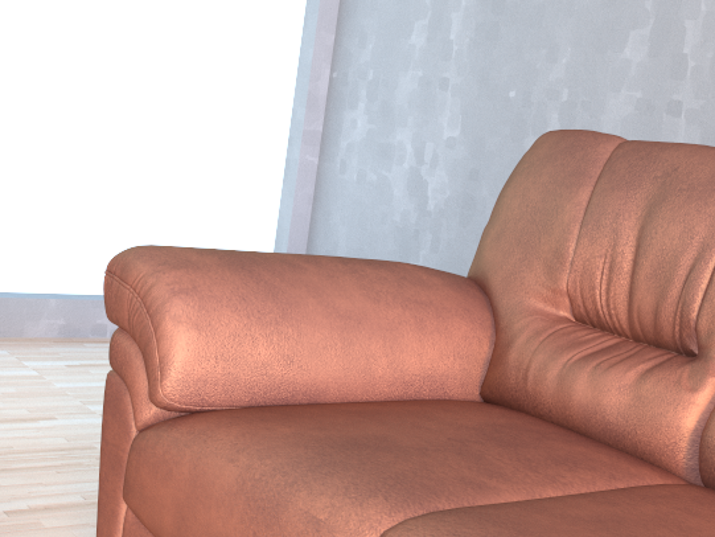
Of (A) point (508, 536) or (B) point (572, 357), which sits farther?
(B) point (572, 357)

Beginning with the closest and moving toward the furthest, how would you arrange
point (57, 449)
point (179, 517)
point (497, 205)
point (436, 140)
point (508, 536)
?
1. point (508, 536)
2. point (179, 517)
3. point (497, 205)
4. point (57, 449)
5. point (436, 140)

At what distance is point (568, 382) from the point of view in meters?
1.94

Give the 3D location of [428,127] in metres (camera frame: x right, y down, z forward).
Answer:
(0.25, -0.50, 4.15)

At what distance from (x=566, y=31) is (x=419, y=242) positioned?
0.95 meters

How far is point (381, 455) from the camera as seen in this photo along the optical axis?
1.64 m

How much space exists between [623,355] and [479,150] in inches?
80.8

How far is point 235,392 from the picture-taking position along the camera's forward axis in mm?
1892

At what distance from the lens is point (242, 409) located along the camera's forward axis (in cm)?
187

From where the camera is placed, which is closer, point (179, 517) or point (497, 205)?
point (179, 517)

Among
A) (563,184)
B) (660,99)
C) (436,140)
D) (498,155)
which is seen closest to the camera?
(563,184)

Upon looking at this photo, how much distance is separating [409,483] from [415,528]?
0.14 meters

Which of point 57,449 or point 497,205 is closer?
point 497,205

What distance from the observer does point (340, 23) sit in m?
4.63

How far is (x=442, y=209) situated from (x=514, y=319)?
6.34 feet

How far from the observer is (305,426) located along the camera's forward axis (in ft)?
5.75

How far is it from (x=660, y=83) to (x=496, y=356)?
4.79ft

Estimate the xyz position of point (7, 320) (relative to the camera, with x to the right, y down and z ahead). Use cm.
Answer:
(-118, 18, 414)

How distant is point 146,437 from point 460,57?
246cm

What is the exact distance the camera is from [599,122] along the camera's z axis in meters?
3.48

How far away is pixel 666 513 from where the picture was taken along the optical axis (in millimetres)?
1530

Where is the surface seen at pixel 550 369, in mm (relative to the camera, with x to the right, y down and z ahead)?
(330, 173, 1986)

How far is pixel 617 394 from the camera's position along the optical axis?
1.86 metres
